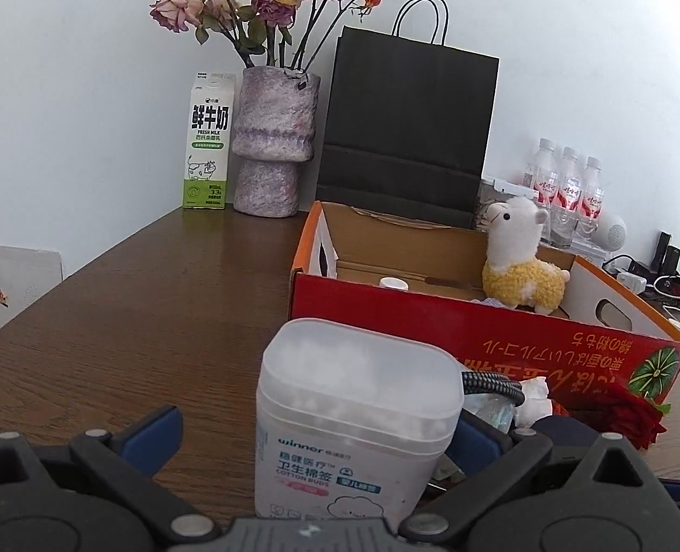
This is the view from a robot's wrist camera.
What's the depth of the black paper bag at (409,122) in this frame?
584 mm.
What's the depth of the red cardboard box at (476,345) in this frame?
231 mm.
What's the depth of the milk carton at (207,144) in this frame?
605 mm.
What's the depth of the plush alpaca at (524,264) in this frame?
398 mm.
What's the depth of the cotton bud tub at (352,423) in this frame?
103 mm.
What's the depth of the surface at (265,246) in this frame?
494 mm.
